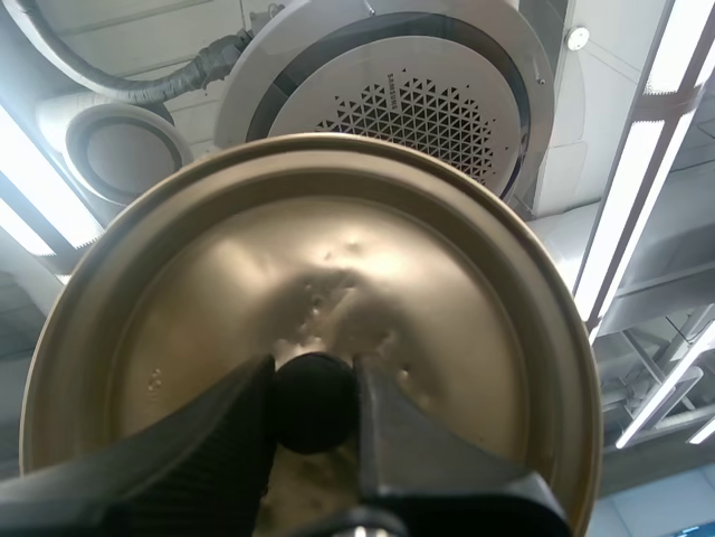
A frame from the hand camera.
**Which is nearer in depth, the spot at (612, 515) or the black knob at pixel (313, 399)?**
The black knob at pixel (313, 399)

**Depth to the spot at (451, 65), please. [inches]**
42.3 inches

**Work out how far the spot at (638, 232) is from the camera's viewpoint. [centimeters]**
172.5 centimeters

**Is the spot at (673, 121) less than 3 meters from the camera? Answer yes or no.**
Yes

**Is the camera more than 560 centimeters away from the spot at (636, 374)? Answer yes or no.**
No

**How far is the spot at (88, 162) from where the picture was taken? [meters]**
1.195 meters

